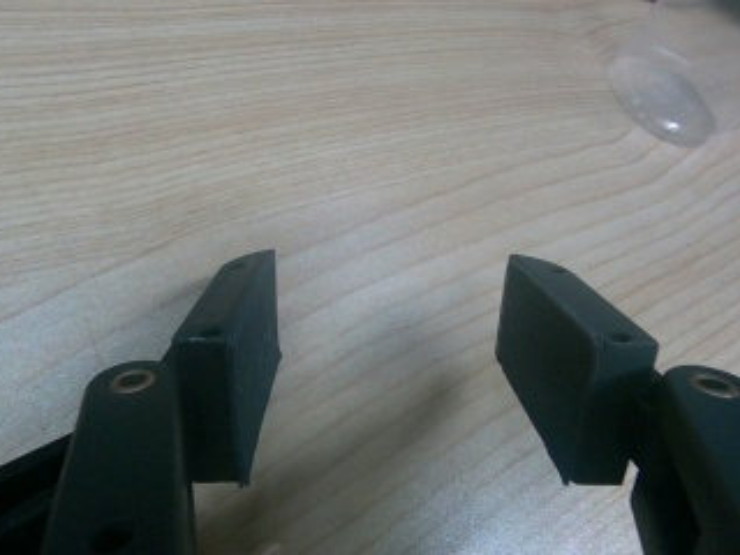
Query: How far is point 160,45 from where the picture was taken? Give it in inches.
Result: 5.4 in
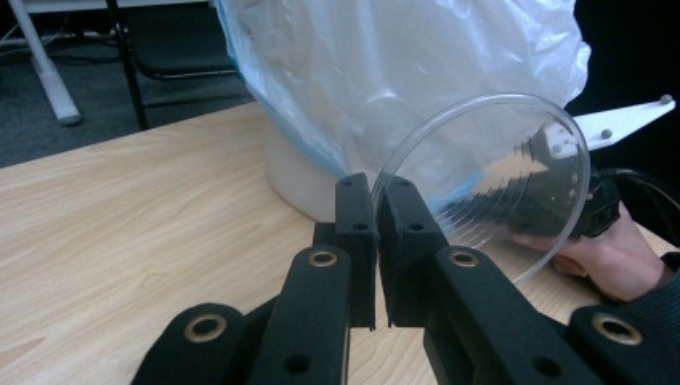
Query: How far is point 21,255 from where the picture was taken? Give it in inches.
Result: 10.8 in
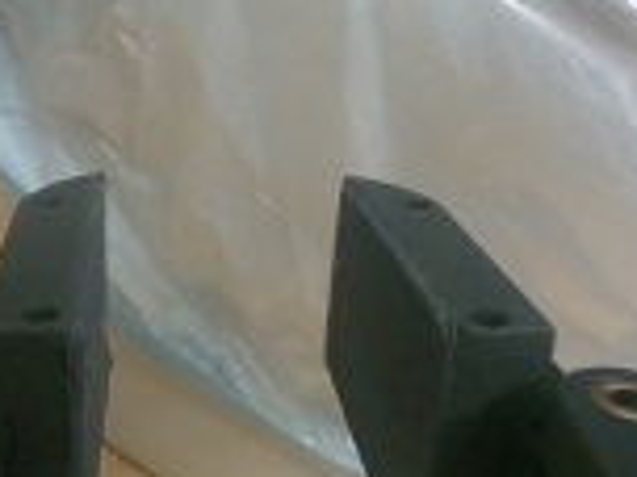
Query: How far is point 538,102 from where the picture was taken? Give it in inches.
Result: 6.8 in
